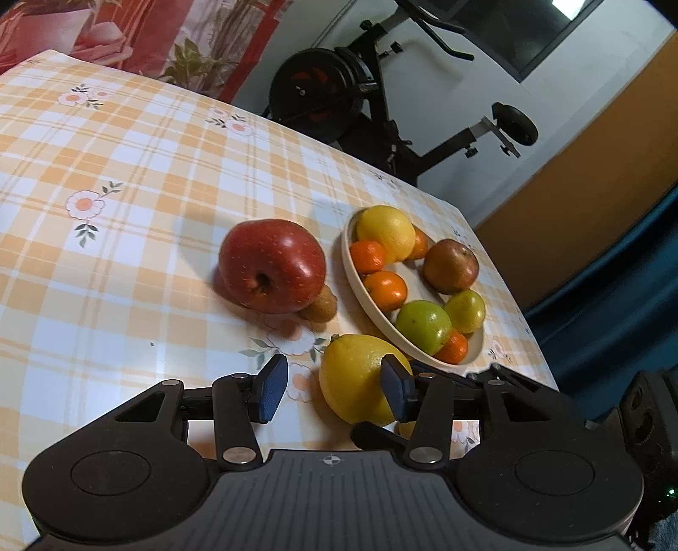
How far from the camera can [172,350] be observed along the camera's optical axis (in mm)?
158

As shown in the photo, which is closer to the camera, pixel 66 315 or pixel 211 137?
pixel 66 315

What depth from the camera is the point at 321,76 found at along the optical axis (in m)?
1.132

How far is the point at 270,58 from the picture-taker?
1.194 meters

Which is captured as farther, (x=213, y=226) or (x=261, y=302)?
(x=213, y=226)

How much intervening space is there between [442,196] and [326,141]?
603 millimetres

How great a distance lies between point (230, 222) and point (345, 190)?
19.3cm

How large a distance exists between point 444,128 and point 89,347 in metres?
1.501

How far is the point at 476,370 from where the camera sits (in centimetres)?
32.2

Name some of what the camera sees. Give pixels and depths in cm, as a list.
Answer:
- lemon [360,377]: 16.4 cm
- red apple [271,264]: 17.3 cm
- table [126,263]: 16.8 cm

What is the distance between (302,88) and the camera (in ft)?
3.914

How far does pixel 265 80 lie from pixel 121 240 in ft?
4.892

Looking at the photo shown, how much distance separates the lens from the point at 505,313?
1.553 ft

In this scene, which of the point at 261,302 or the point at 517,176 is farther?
the point at 517,176

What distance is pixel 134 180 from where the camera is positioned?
0.205 metres

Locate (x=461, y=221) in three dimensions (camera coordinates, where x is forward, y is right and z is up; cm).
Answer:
(63.3, 27.9, 14.2)

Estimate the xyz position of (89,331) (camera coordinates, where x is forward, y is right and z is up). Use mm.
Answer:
(132, -130, -24)

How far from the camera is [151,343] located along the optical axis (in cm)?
15.2
